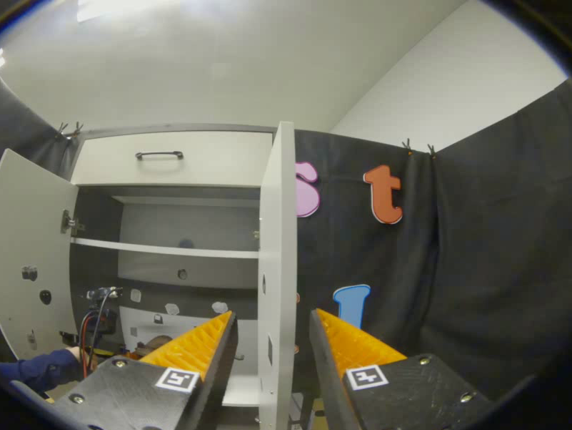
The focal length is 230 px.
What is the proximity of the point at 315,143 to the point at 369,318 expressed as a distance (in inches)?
33.23

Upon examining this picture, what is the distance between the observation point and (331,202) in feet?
2.790

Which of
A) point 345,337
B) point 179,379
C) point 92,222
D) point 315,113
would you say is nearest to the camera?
point 179,379

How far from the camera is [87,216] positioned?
44.6 centimetres

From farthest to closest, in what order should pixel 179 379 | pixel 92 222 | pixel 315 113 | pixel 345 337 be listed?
pixel 315 113
pixel 92 222
pixel 345 337
pixel 179 379

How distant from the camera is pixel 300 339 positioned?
737 mm

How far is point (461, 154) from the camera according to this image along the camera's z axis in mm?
779

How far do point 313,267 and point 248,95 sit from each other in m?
1.928

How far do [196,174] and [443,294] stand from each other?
1.014m

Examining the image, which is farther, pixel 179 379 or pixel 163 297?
pixel 163 297

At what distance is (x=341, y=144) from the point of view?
935 mm

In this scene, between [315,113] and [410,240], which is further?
[315,113]

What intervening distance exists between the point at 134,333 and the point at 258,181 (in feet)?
2.382

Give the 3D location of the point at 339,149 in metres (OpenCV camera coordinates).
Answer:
(0.231, -0.316, 0.924)

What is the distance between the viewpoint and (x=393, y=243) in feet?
2.796

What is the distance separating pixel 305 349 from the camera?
0.730m

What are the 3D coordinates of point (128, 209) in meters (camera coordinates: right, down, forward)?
(-0.552, -0.024, 0.669)

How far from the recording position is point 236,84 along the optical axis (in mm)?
1733

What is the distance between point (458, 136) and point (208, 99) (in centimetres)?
210.3

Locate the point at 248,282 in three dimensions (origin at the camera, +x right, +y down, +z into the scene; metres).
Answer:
(-0.118, 0.248, 0.702)

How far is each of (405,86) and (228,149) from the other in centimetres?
170.5

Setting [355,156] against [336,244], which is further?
[355,156]

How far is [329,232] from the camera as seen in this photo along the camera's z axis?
32.53 inches
